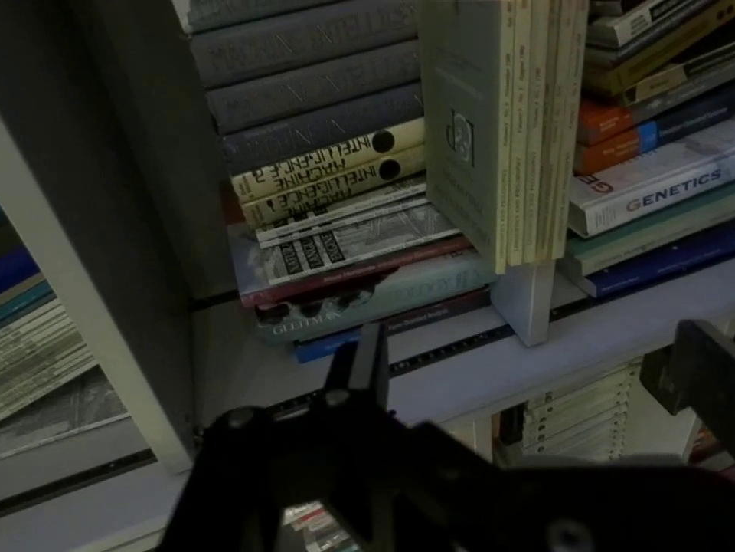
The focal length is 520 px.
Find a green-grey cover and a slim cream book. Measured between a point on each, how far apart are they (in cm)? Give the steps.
Green-grey cover: pixel (465, 54), depth: about 39.9 cm
Slim cream book: pixel (308, 167), depth: about 51.5 cm
Offset in the image plane: about 15.8 cm
Depth offset = 51.5 - 39.9 = 11.6 cm
Straight-line distance = sqrt(offset in the image plane^2 + depth offset^2) = sqrt(15.8^2 + 11.6^2) = 19.6 cm
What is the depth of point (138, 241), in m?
0.52
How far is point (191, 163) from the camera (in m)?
0.63
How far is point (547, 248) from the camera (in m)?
0.45
